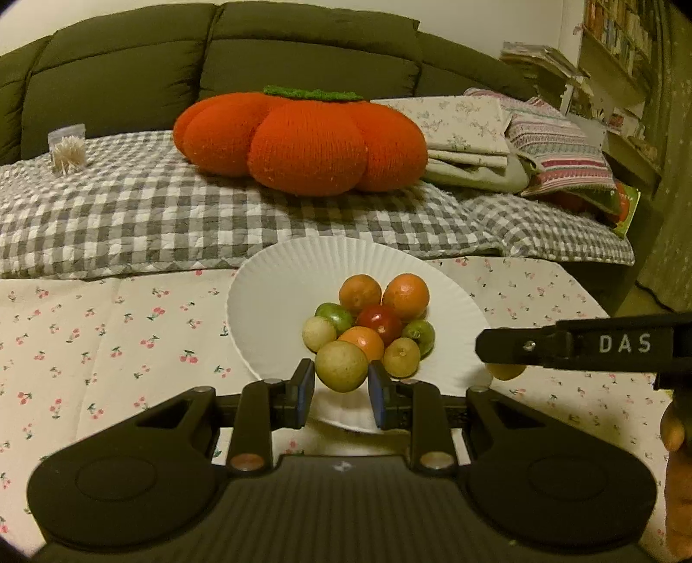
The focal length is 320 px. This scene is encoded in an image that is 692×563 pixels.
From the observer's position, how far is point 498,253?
403mm

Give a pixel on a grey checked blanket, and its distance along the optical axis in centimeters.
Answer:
(129, 216), 27.8 centimeters

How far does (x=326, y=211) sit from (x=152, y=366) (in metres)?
0.245

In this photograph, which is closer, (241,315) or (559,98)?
(241,315)

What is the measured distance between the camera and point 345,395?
7.66 inches

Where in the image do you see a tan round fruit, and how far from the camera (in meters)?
(341, 366), 0.147 meters

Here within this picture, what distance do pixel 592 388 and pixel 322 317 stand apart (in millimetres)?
284

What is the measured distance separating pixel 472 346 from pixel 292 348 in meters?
0.139

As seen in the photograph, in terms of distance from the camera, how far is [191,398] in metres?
0.086

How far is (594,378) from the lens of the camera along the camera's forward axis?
257mm

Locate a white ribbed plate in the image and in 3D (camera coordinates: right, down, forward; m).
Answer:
(277, 295), at (-0.051, 0.003, 0.252)

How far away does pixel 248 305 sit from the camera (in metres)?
0.223

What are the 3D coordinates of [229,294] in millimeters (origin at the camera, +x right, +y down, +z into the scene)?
(-78, 2, 216)

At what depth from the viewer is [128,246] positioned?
0.270 metres

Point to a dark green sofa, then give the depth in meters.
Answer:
(129,78), 0.534 meters

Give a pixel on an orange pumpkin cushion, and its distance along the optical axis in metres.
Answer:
(302, 138), 0.296 metres

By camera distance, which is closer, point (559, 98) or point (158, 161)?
point (158, 161)

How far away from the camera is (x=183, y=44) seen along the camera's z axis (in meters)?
0.559

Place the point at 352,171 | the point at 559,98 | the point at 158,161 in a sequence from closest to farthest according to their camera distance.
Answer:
1. the point at 352,171
2. the point at 158,161
3. the point at 559,98

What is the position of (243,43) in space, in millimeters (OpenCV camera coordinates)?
(-250, -630, 615)

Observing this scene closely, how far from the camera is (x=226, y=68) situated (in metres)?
0.629
